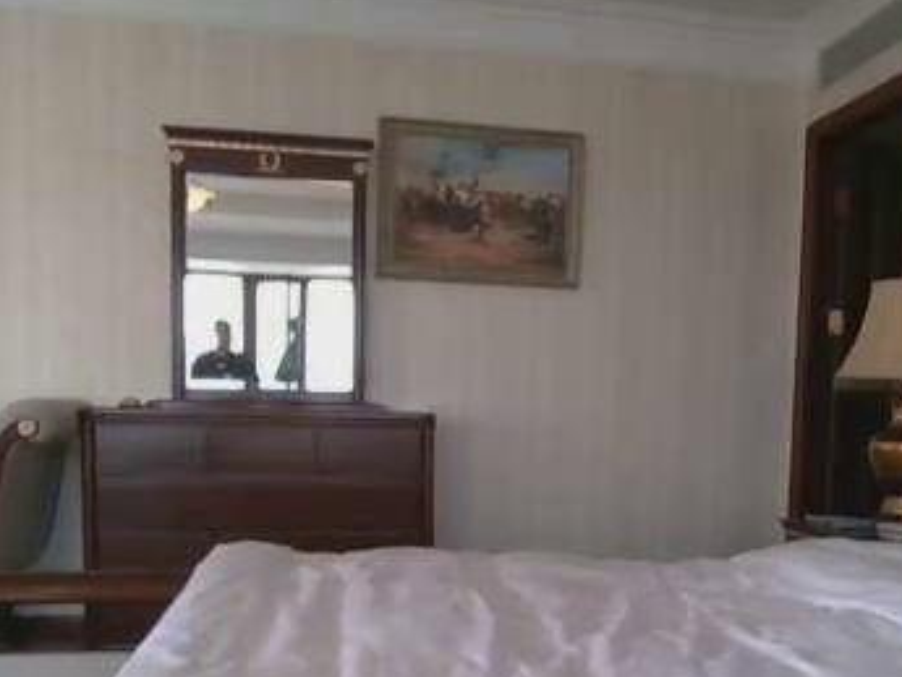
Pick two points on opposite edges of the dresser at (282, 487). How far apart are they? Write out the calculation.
Real size ≈ 110.6 cm
Endpoints: (84, 487), (430, 487)
Size in the image = 430 - 84 = 346 px
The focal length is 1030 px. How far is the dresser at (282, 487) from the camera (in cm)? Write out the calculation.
Distance = focal length × real size / size in the image = 1030 × 110.6 / 346 = 329.2 cm
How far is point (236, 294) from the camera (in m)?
3.765
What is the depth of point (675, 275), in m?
4.165
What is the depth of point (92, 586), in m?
1.960
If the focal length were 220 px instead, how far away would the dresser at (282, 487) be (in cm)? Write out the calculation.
Distance = focal length × real size / size in the image = 220 × 110.6 / 346 = 70.3 cm
